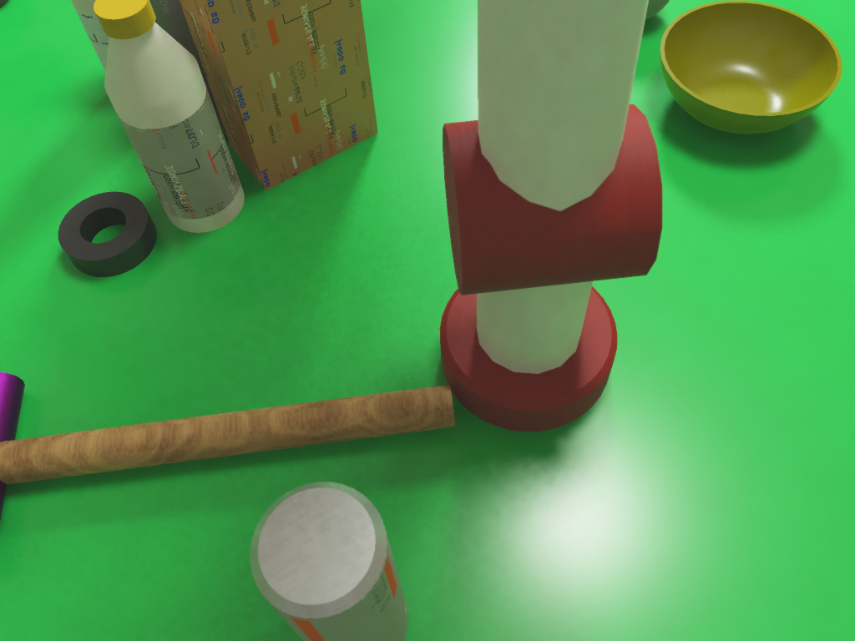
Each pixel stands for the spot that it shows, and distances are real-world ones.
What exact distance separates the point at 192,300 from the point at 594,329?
0.872ft

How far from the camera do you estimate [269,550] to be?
0.299 metres

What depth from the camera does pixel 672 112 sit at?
0.604 meters

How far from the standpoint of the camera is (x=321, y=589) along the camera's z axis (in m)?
0.290

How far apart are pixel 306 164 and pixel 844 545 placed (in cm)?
42.6

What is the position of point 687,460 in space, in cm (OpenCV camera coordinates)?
(15.0, 8.1, 45.2)

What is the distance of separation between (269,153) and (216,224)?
6.2 centimetres

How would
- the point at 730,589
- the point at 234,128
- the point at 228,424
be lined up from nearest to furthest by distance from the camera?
the point at 730,589
the point at 228,424
the point at 234,128

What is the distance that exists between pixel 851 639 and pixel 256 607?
306 mm

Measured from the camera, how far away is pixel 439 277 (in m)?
0.530

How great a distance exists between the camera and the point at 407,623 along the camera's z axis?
15.76 inches

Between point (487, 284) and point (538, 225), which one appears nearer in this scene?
point (538, 225)

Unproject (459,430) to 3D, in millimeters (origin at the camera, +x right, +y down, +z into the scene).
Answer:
(19, 66, 468)

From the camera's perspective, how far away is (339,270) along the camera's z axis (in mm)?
536

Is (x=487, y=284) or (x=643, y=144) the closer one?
(x=643, y=144)

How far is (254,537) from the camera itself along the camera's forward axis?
305 mm

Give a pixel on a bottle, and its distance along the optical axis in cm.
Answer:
(169, 118), 47.3 cm

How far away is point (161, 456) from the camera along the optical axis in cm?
44.8
